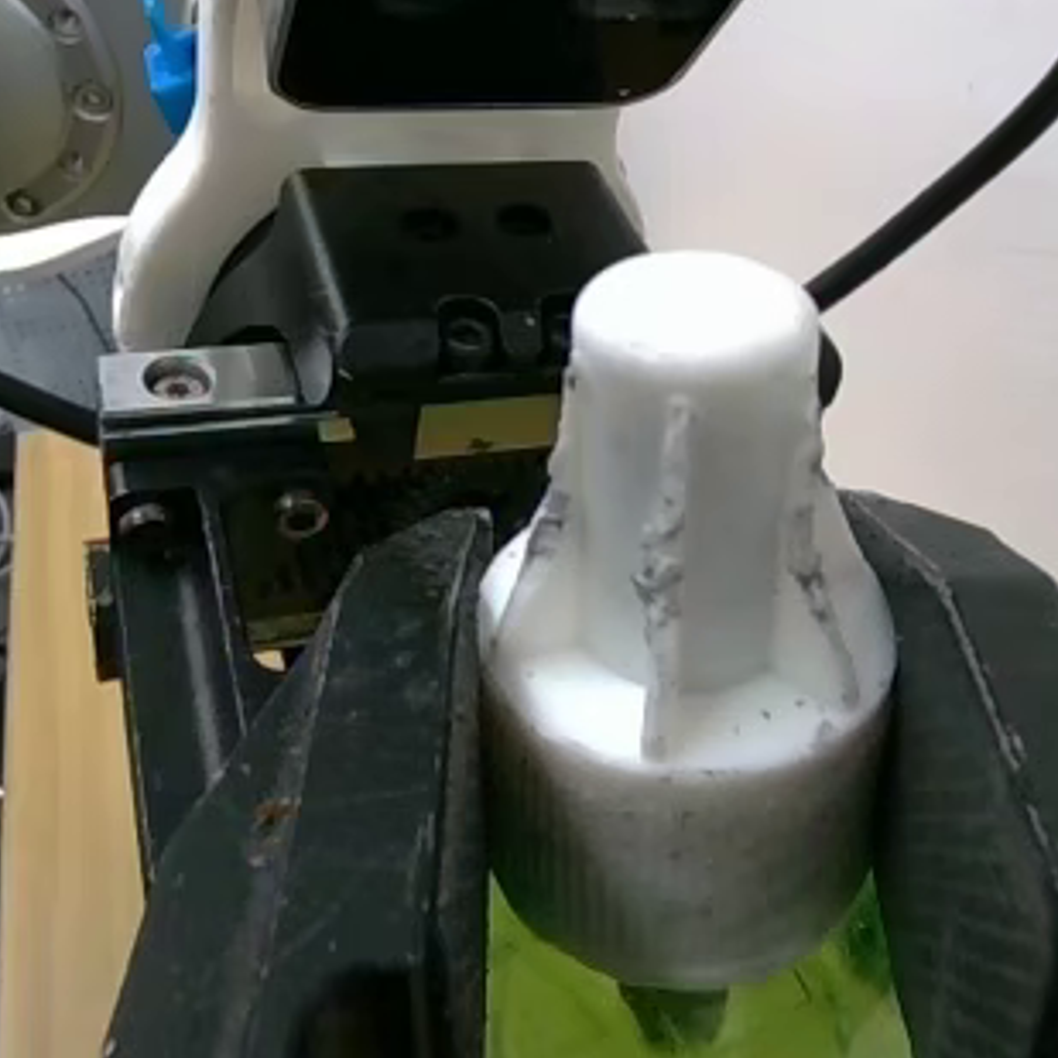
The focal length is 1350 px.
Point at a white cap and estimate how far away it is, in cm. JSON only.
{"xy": [689, 645], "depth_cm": 7.4}
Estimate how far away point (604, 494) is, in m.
0.075
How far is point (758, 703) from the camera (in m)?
0.075
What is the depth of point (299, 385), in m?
0.143
